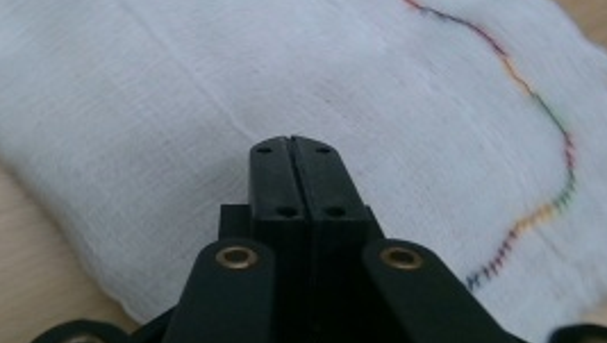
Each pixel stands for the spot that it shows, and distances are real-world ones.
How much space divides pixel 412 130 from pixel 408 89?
0.02 meters

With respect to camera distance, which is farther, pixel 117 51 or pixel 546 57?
pixel 546 57

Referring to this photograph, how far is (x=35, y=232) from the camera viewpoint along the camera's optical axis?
13.1 centimetres

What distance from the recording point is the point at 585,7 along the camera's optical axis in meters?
0.23

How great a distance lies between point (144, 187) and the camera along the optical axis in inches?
5.35

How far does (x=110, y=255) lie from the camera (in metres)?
0.13

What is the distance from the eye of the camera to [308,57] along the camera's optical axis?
0.564 ft

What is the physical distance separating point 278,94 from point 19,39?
0.08m

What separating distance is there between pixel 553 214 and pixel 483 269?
3.6cm

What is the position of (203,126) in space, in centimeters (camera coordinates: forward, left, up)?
(14.7, 3.1, 1.4)

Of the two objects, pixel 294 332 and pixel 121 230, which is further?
pixel 121 230

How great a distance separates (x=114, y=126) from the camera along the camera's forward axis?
0.14 meters

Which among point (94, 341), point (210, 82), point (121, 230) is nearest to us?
point (94, 341)

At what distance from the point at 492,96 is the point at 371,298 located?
0.463 ft

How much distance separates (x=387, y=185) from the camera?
165 millimetres

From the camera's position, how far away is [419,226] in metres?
0.17

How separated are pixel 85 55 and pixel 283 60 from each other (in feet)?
0.21

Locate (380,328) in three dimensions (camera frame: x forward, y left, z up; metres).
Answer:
(0.069, -0.010, -0.021)

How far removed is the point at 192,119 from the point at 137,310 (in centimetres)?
5.9

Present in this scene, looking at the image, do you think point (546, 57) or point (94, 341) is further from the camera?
point (546, 57)

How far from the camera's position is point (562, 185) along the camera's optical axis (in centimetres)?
18.8

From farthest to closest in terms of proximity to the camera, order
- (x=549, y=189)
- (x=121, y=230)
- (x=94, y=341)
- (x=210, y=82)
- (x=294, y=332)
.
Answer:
(x=549, y=189) > (x=210, y=82) > (x=121, y=230) > (x=294, y=332) > (x=94, y=341)

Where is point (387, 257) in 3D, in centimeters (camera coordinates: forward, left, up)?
(7.5, -1.2, -1.3)
